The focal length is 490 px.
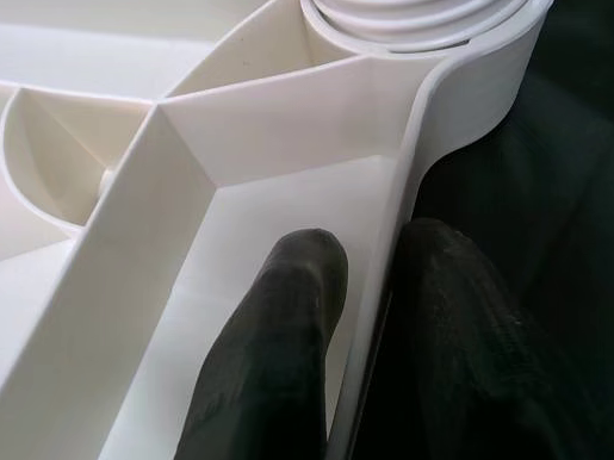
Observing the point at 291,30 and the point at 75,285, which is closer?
the point at 75,285

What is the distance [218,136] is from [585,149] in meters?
0.10

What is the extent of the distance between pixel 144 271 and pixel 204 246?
0.02 m

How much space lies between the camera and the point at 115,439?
125mm

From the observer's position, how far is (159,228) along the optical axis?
0.14 m

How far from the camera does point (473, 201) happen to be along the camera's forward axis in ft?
0.43

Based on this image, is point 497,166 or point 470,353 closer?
point 470,353

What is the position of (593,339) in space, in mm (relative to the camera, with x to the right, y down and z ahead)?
(64, 24, 108)

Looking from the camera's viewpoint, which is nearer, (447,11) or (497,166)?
(447,11)

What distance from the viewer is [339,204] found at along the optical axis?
13.8cm

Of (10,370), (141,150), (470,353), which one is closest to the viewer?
(470,353)

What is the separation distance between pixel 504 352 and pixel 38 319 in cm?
8.9

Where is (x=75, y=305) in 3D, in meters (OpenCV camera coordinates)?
(-0.051, 0.017, 0.111)

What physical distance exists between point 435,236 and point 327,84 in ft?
0.18

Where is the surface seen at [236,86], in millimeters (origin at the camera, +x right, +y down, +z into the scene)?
(-18, -37, 125)

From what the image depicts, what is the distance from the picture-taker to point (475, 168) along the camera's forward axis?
5.40 inches

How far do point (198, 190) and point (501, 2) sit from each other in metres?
0.10

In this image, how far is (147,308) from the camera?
13.4 cm

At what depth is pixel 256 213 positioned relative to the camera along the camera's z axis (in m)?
0.15

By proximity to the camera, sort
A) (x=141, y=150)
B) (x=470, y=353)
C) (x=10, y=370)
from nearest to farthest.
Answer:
(x=470, y=353) < (x=10, y=370) < (x=141, y=150)

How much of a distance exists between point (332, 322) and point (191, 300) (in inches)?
2.59

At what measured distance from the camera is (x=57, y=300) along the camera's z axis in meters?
0.10

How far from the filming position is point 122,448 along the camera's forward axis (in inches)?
4.86
